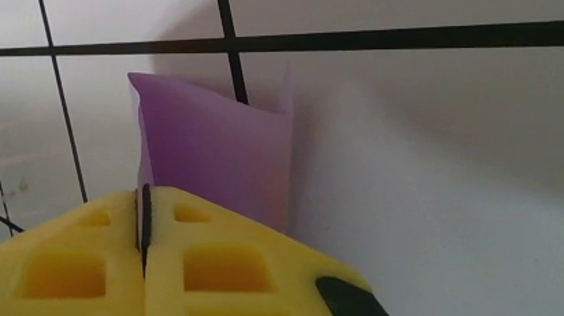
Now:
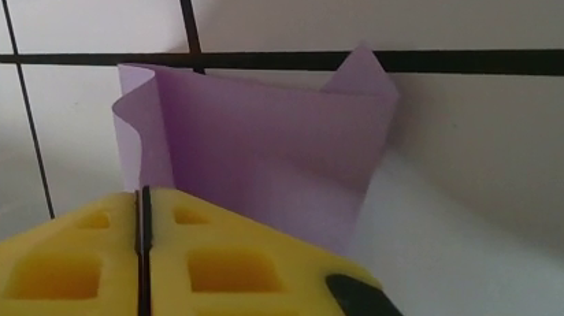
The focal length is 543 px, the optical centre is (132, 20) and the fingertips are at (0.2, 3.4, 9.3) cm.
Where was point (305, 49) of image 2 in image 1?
[338, 31]
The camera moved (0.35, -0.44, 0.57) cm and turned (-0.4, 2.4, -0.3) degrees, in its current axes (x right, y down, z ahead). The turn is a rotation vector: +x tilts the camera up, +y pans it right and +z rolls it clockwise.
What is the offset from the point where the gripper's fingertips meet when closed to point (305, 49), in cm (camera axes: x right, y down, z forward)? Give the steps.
In image 1: (338, 31)
Lens distortion: small
With the camera's turn undone = (338, 31) rotated by (0.4, -2.4, 0.3) degrees = (312, 28)
Disparity in y = 28 − 49 = -21 px
Pixels from centre = 28 − 20 = 8 px
Depth = (focal length × move down − pixels from centre × move ahead) ÷ disparity = (543 × (-0.44) − 8 × 0.57) ÷ (-21) = (-238.92 − 4.56) ÷ (-21) = -243.48 ÷ (-21) = 11.6 cm
Right of the camera = (x − centre x) × depth ÷ focal length = (305 − 132) × 11.6 ÷ 543 = 3.7 cm
Down from the camera = (y − centre y) × depth ÷ focal length = (49 − 20) × 11.6 ÷ 543 = 0.6 cm
From the fingertips = (right, down, depth) − fingertips = (3.7, 0.6, 11.6) − (0.2, 3.4, 9.3) = (3.5, -2.8, 2.3) cm
Between the fingers? no
